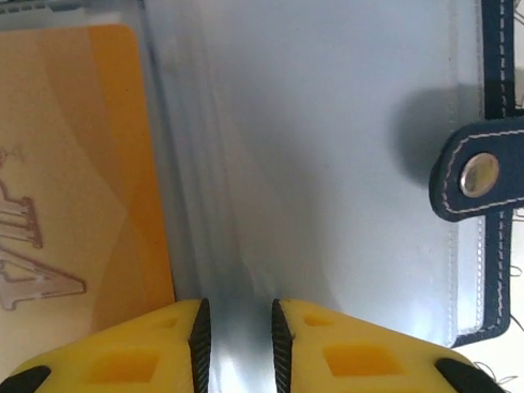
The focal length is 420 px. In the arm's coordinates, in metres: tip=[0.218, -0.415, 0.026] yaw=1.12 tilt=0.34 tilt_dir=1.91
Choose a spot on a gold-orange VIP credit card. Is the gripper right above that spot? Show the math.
Gold-orange VIP credit card: at (28, 217)
Going straight down, the gripper lands at: (240, 311)
Offset right in the image ≈ -0.041 m
Offset up in the image ≈ 0.028 m
Image right, in the arm's axes = (cos(yaw), sin(yaw)) = (cos(1.12), sin(1.12)) = (0.436, 0.900)
Image up, in the arm's axes = (-sin(yaw), cos(yaw)) = (-0.900, 0.436)
Move = offset right × image right + offset up × image up = -0.041 × (0.436, 0.900) + 0.028 × (-0.900, 0.436) = (-0.043, -0.025) m
New position = tip + move = (0.218, -0.415) + (-0.043, -0.025) = (0.175, -0.440) m
Distance to move = √((-0.043)² + (-0.025)²) = 0.050 m
Lined up (within 0.02 m)? 0.050 ≥ 0.02, so no
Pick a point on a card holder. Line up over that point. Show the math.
Card holder: at (339, 121)
Going straight down, the gripper lands at: (240, 311)
Offset right in the image ≈ 0.024 m
Offset up in the image ≈ 0.043 m
Image right, in the arm's axes = (cos(yaw), sin(yaw)) = (cos(1.12), sin(1.12)) = (0.436, 0.900)
Image up, in the arm's axes = (-sin(yaw), cos(yaw)) = (-0.900, 0.436)
Move = offset right × image right + offset up × image up = 0.024 × (0.436, 0.900) + 0.043 × (-0.900, 0.436) = (-0.028, 0.040) m
New position = tip + move = (0.218, -0.415) + (-0.028, 0.040) = (0.190, -0.375) m
Distance to move = √((-0.028)² + 0.040²) = 0.049 m
Lined up before the move (within 0.02 m)? 0.049 ≥ 0.02, so no
